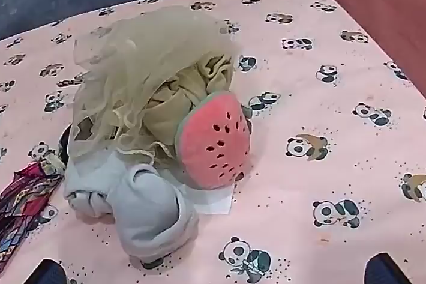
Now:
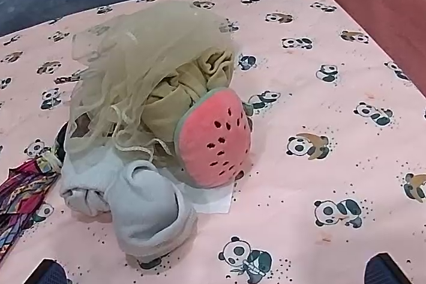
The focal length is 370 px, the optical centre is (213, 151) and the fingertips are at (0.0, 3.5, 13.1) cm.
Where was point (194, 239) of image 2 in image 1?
[195, 239]
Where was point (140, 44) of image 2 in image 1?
[139, 50]
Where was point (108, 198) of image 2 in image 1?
[111, 201]
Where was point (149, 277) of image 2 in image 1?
[151, 277]
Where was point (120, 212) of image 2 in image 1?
[123, 214]
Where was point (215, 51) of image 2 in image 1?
[214, 56]
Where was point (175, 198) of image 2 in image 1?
[176, 200]
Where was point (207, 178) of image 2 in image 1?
[208, 180]
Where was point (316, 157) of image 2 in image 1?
[315, 157]
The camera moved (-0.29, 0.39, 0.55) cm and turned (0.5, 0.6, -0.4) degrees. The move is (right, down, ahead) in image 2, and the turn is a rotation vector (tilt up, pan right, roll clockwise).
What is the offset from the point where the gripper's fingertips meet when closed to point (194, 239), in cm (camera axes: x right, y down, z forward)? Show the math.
In image 1: (195, 239)
Lens distortion: small
Without the rotation = (195, 239) rotated by (-0.5, -0.6, 0.4) degrees = (190, 242)
Parallax in x = 190 − 194 = -4 px, too small to triangulate
Estimated depth ≈ 25.0 cm
Right of the camera ≈ -1.3 cm
Down from the camera ≈ 6.1 cm
Offset = (right, down, depth) − fingertips = (-1.3, 6.1, 25.0) − (0.0, 3.5, 13.1) = (-1.3, 2.6, 11.9) cm
Between the fingers? no
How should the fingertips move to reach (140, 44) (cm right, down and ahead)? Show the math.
In image 1: (139, 50)
Lens distortion: small
Without the rotation = (139, 50) rotated by (-0.5, -0.6, 0.4) degrees = (136, 53)
Parallax in y = 53 − 44 = 9 px, too small to triangulate
Estimated depth ≈ 23.2 cm
Right of the camera ≈ -4.8 cm
Down from the camera ≈ -7.0 cm
Offset = (right, down, depth) − fingertips = (-4.8, -7.0, 23.2) − (0.0, 3.5, 13.1) = (-4.8, -10.5, 10.1) cm
Between the fingers? no
